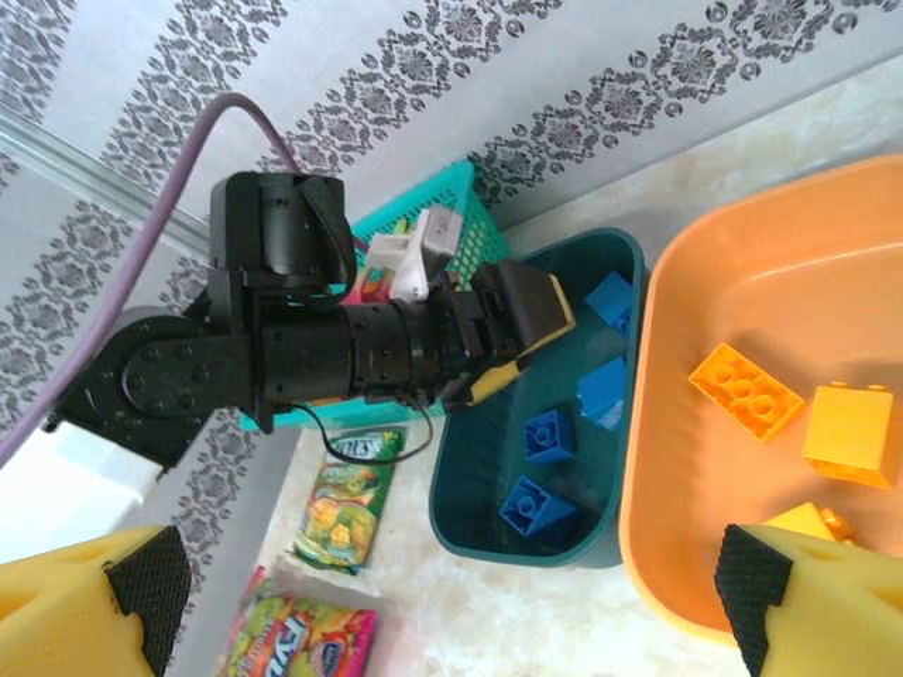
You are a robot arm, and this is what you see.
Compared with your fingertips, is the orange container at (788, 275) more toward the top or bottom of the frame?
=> Top.
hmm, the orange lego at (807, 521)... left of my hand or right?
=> Right.
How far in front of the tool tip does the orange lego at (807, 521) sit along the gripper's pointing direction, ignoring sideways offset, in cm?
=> 12.8 centimeters.
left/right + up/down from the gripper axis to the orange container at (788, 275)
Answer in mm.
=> Right by 216 millimeters, down by 41 millimeters.
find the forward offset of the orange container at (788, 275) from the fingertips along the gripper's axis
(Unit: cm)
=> 26.7 centimeters.
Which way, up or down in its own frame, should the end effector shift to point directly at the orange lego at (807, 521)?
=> Down.
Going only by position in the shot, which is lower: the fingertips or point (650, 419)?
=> The fingertips.
